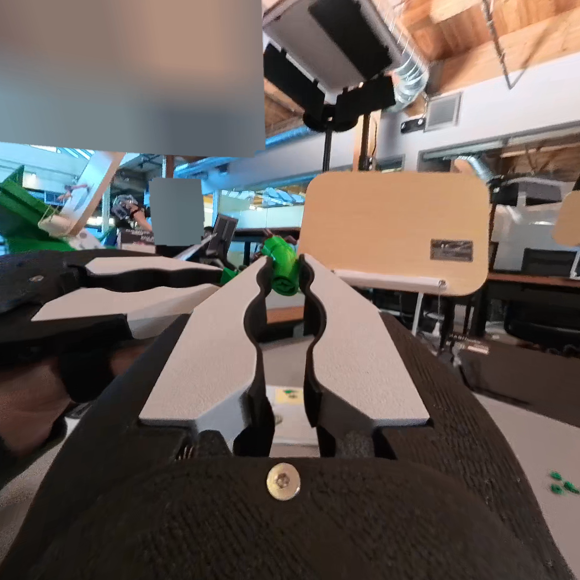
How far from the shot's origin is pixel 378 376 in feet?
0.24

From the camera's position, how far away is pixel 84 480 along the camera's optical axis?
0.05m

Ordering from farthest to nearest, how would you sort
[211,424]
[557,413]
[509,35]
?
[509,35] → [557,413] → [211,424]

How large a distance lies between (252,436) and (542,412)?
18.16 inches

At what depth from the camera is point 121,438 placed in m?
0.06

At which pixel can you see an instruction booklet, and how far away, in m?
(288,414), 0.348 m

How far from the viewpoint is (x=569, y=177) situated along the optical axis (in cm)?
317.5

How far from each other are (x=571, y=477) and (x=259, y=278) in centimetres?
38.2

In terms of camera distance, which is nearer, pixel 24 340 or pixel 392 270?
pixel 24 340

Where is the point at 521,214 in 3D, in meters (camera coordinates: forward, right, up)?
(3.252, 2.617, 0.860)

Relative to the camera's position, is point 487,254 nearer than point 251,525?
No

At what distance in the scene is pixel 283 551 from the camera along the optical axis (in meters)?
0.04

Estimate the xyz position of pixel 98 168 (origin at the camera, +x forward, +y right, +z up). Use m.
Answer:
(0.440, -0.300, 0.191)

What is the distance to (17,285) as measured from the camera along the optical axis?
143mm

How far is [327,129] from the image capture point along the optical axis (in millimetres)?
2097

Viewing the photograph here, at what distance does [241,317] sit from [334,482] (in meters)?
0.06

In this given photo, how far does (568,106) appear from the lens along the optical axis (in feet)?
9.26

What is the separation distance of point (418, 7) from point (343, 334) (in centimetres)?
369.0
